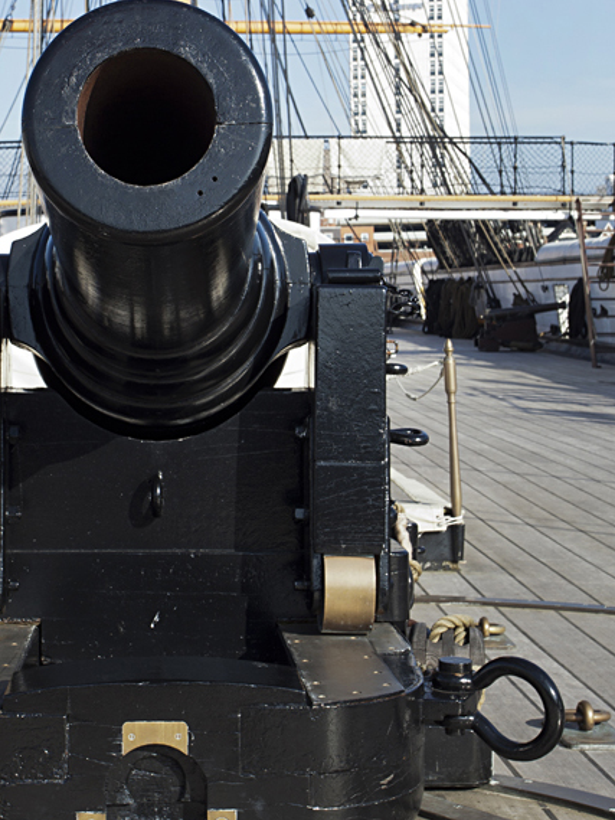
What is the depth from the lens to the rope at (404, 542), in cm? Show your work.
Opposite edges: (401, 504), (412, 581)
Real size parallel to the image plane ≈ 20.8 cm
Apparent size = √((412 - 401)² + (581 - 504)²) = 78 px
Focal length ≈ 1260 px
Depth = focal length · real size / apparent size = 1260 · 20.8 / 78 = 336.0 cm
